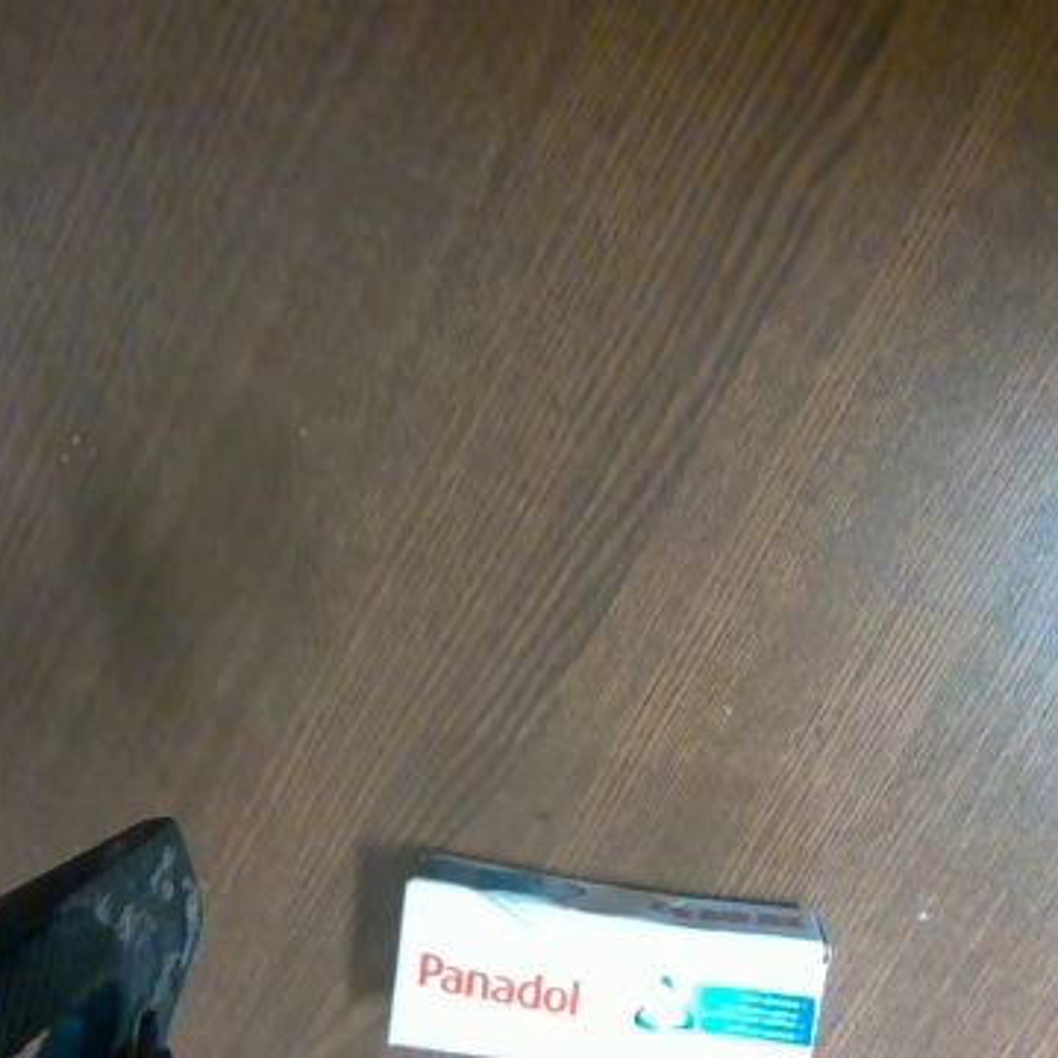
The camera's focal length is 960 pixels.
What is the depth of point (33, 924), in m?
0.07
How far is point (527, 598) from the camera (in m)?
0.29
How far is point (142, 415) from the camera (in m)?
0.30
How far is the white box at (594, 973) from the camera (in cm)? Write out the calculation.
Real span ≈ 11.9 cm
Opposite edges: (401, 947), (817, 1004)
Span in the image = √((817 - 401)² + (1004 - 947)²) = 420 px
Distance from the camera = focal length · real span / span in the image = 960 · 11.9 / 420 = 27.2 cm
